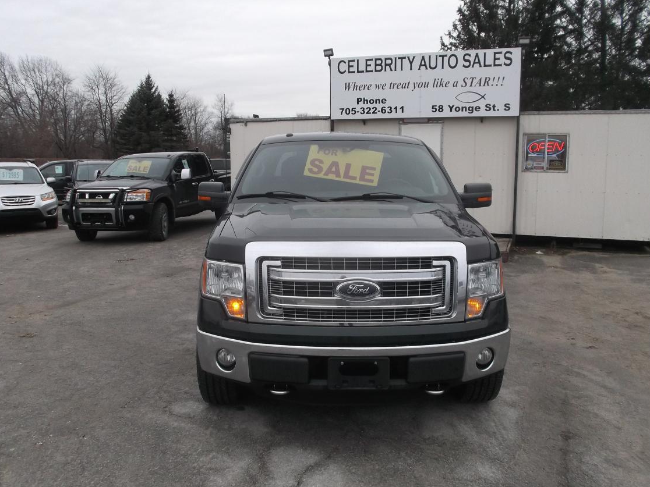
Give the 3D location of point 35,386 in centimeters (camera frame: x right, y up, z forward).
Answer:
(-216, -107, 401)

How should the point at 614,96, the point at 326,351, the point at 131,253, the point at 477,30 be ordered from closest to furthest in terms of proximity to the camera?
the point at 326,351 → the point at 131,253 → the point at 614,96 → the point at 477,30

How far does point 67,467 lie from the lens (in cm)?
291

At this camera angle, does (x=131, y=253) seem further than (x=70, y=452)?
Yes

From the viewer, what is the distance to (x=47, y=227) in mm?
13852

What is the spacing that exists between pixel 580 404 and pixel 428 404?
110 centimetres

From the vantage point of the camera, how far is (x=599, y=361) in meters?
4.62

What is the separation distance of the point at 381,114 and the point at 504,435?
341 inches

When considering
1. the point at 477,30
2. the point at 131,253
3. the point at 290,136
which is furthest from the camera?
the point at 477,30

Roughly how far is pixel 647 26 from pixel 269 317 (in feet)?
94.1

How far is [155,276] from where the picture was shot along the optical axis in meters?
8.03

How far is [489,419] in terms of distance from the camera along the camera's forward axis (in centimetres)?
347

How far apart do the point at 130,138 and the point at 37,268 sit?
46158mm

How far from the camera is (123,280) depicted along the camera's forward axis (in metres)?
7.75

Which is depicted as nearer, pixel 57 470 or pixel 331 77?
pixel 57 470

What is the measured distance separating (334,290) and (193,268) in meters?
6.11

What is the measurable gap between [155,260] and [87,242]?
110 inches

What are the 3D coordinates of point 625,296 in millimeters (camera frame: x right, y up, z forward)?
(3934, -694, 6908)

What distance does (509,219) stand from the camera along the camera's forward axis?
10.7 m

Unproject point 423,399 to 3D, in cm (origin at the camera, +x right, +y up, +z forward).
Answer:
(58, -91, 311)

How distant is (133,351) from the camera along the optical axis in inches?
188

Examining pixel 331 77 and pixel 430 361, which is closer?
pixel 430 361

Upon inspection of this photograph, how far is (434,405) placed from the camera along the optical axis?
3.65m
